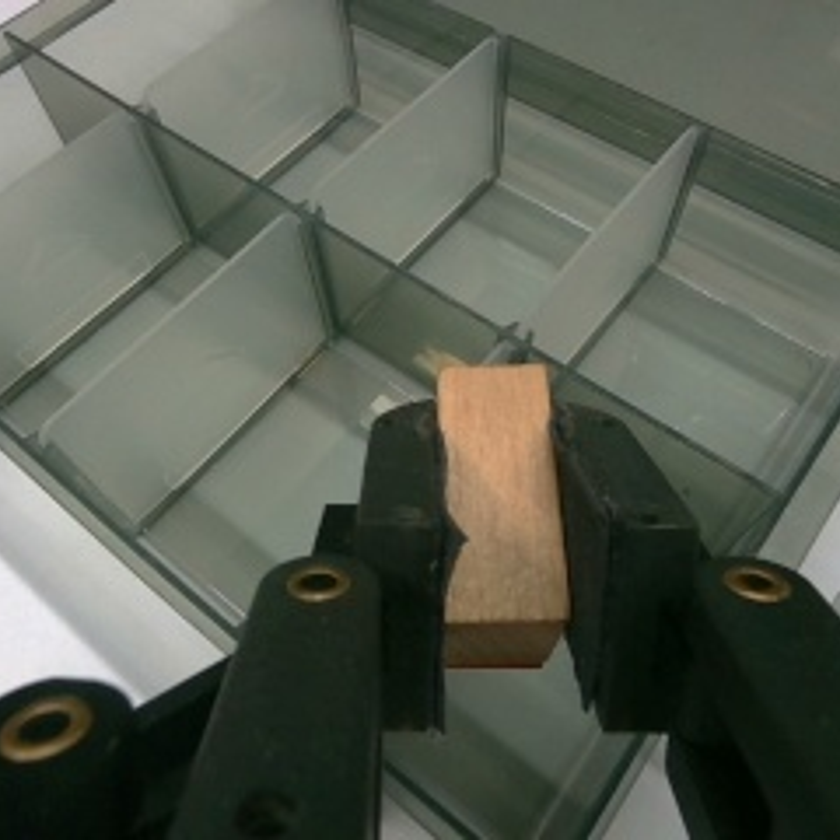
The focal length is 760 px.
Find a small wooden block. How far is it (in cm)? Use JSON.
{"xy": [505, 586], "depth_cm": 7.7}
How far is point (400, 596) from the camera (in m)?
0.069
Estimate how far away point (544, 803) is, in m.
0.129
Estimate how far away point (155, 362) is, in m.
0.131
